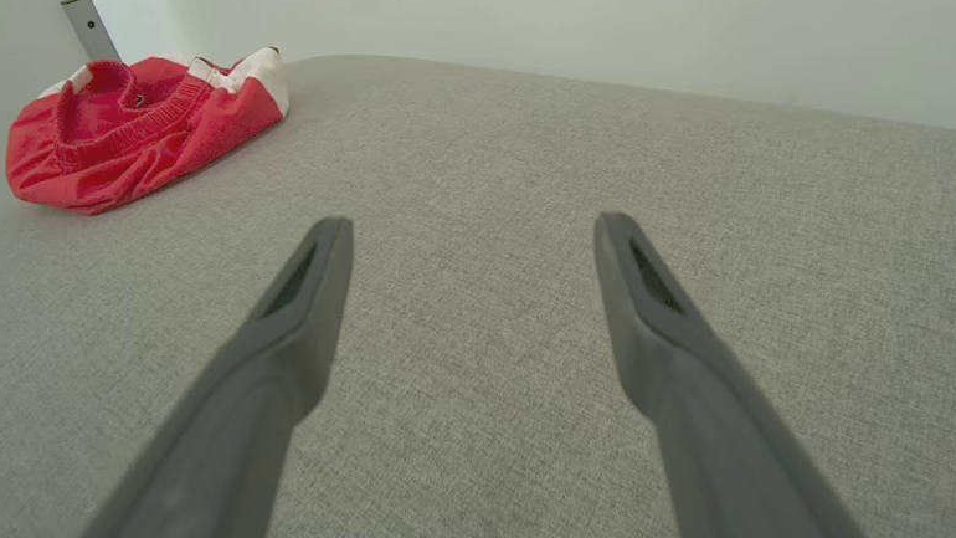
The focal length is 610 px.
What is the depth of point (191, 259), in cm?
31.0
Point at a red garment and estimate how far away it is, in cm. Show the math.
Pixel: (132, 124)
Endpoints: (7, 171), (283, 65)
Apparent size = sqrt((283 - 7)^2 + (171 - 65)^2) = 296 px
Real size: about 19.4 cm
Depth = focal length * real size / apparent size = 610 * 19.4 / 296 = 40.0 cm
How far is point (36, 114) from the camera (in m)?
0.423
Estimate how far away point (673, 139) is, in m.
0.326
